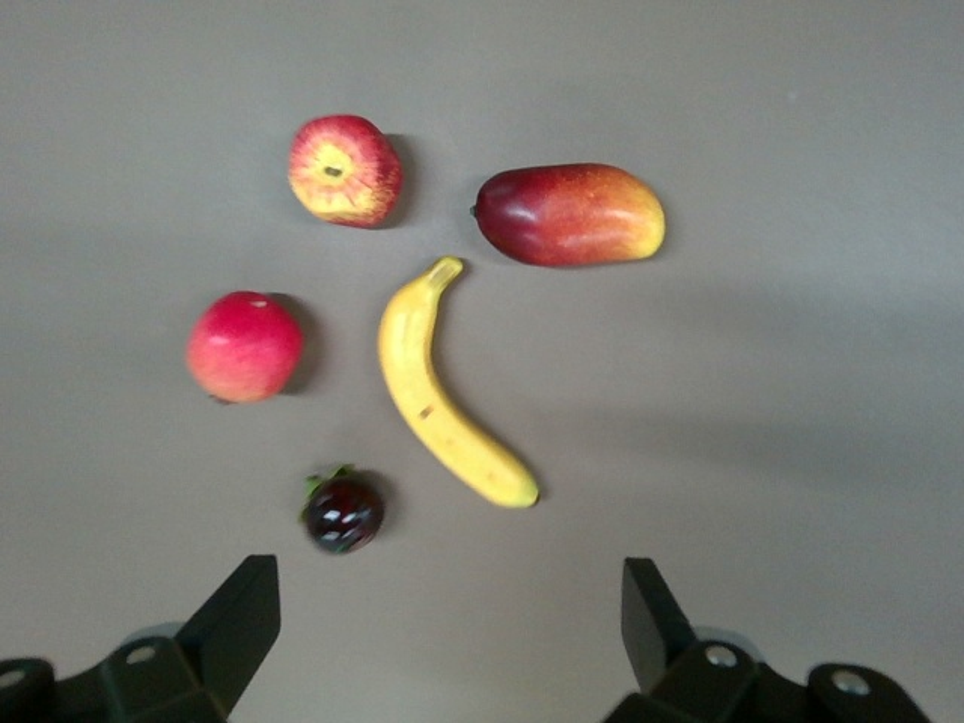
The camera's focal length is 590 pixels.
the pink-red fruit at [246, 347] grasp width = 7.3 cm.
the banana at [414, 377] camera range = 41.4 cm.
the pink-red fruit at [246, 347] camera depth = 39.9 cm.
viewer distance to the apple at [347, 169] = 36.5 cm.
